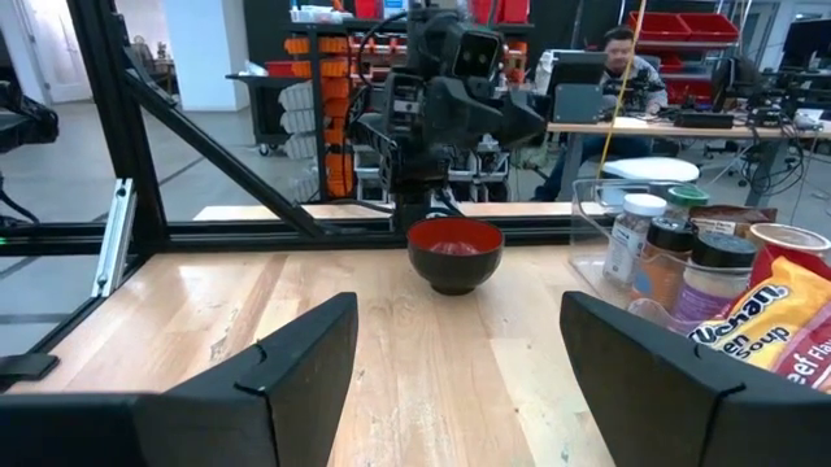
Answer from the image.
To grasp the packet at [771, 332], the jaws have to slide right.
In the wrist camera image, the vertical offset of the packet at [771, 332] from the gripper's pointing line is 2.7 in down.
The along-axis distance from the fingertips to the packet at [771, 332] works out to 3.6 in.
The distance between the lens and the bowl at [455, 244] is 21.0 in.
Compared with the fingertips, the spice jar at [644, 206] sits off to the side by 9.6 in right.
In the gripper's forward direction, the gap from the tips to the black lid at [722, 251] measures 9.1 in.
